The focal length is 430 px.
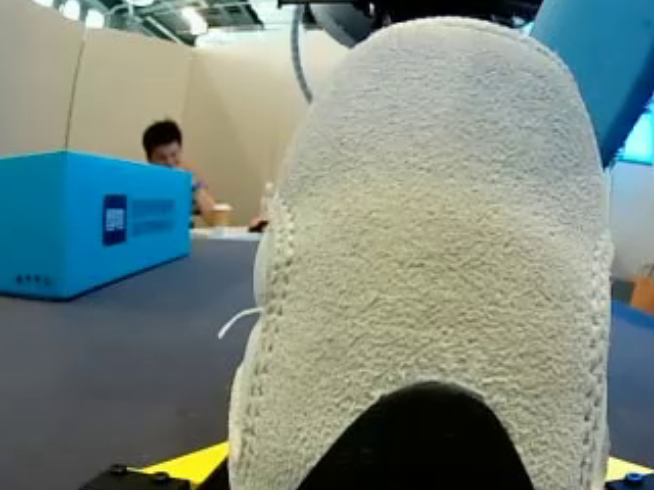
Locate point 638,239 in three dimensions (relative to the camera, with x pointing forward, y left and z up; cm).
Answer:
(186.1, -163.3, 6.2)

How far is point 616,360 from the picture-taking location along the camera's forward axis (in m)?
0.26

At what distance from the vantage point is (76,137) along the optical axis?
83.90 inches

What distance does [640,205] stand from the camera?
185.2 cm

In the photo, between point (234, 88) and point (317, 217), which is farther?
point (234, 88)

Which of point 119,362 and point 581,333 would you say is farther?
point 119,362

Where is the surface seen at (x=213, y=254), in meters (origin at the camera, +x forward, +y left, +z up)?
(0.746, 0.201, -0.014)

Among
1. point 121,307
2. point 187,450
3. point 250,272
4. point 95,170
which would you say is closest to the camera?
point 187,450

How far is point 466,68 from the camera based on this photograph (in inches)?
2.73

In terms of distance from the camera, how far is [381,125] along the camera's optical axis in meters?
0.07

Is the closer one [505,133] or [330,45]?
[505,133]

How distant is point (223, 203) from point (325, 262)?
2.61m

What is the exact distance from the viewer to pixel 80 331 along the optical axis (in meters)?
0.29

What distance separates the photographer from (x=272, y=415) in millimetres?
61

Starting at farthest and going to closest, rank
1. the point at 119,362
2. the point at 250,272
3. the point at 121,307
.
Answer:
1. the point at 250,272
2. the point at 121,307
3. the point at 119,362

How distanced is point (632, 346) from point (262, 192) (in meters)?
2.34

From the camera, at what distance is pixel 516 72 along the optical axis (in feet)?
0.23

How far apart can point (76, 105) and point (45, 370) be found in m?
2.43

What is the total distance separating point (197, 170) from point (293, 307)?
2735 mm

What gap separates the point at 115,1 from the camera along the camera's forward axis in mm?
4533

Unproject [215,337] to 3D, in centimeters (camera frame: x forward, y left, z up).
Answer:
(30.0, 8.2, -6.5)

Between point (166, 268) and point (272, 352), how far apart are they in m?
0.55

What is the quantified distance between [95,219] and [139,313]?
138 mm
